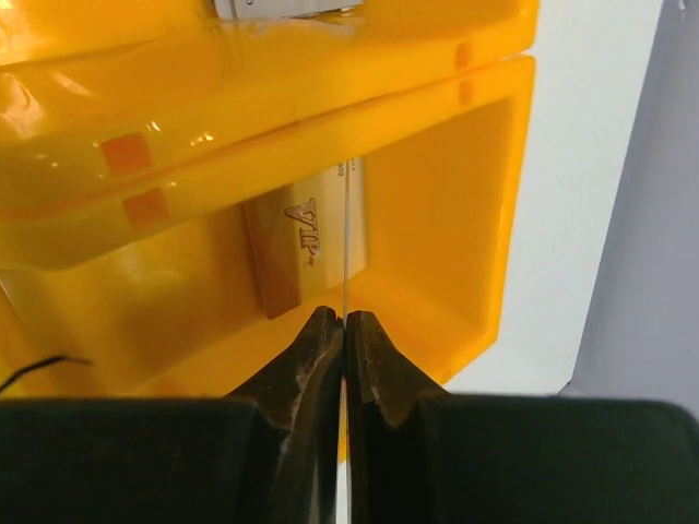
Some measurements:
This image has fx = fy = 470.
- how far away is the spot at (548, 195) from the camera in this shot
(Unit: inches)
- ~14.0 inches
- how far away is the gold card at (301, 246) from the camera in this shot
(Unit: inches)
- ~8.2 inches
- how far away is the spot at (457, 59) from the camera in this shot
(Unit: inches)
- ~4.8 inches
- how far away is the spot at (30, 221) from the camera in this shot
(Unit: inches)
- ~2.9 inches
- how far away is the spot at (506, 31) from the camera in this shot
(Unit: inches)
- ~5.1 inches
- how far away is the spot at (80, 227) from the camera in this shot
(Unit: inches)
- ~3.1 inches
